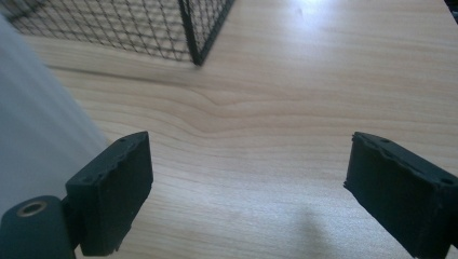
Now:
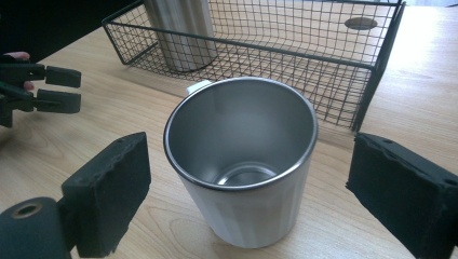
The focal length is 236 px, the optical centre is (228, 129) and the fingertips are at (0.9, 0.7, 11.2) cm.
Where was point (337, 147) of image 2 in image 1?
[175, 86]
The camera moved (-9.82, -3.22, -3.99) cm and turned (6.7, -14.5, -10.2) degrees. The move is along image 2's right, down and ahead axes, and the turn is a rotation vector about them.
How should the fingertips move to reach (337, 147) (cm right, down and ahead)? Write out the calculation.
Match in image 1: (175, 86)
Lens distortion: small
Corrected for the turn = (175, 86) rotated by (-6.7, 14.5, 10.2) degrees = (241, 111)
Shift in x = 241 - 337 = -96 px
Pixels from centre = 241 - 228 = 13 px
Depth = (focal length * move right - pixels from centre * move ahead) / shift = (236 * (-9.82) - 13 * (-3.99)) / (-96) = (-2317.52 - (-51.87)) / (-96) = -2265.65 / (-96) = 23.6 cm
Right of the camera = (x - centre x) * depth / focal length = (337 - 228) * 23.6 / 236 = 10.9 cm
Down from the camera = (y - centre y) * depth / focal length = (147 - 129) * 23.6 / 236 = 1.8 cm
Offset = (right, down, depth) - fingertips = (10.9, 1.8, 23.6) - (0.9, 0.7, 11.2) = (10.0, 1.1, 12.4) cm
Is that point where the fingertips would close? no
